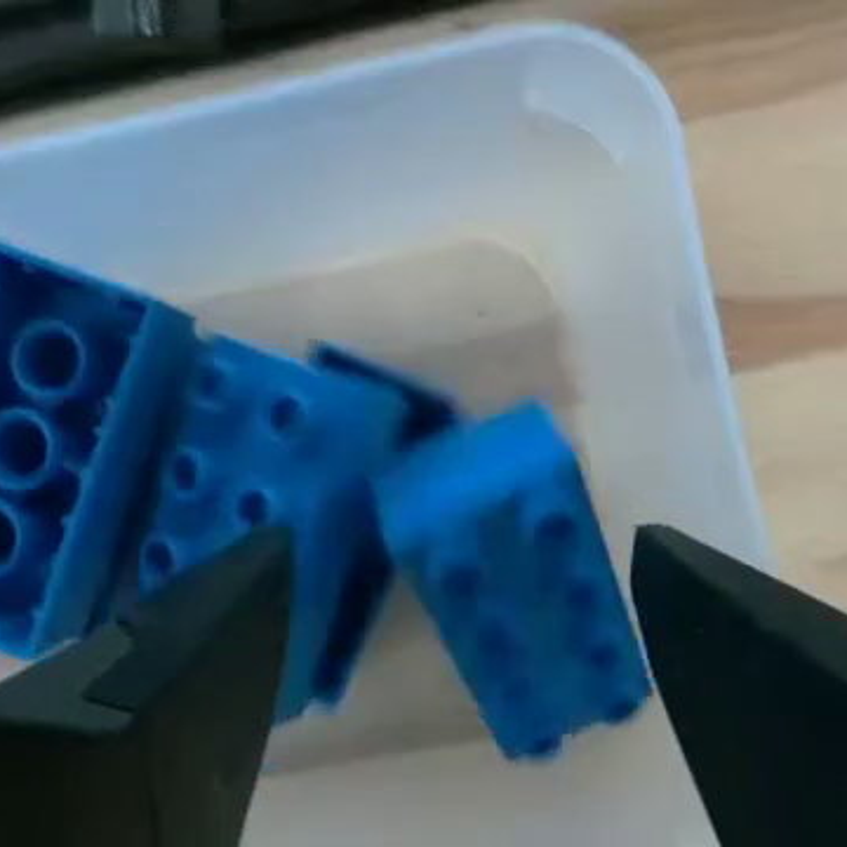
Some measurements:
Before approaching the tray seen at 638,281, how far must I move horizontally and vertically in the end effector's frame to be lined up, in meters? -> 0.040 meters to the right, 0.029 meters up.
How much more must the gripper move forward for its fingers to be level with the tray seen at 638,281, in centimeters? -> Approximately 7.2 centimeters.
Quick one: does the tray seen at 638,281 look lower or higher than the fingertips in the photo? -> Higher.
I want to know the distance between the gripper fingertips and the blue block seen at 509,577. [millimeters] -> Approximately 9 millimeters.
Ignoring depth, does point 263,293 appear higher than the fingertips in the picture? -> Yes.
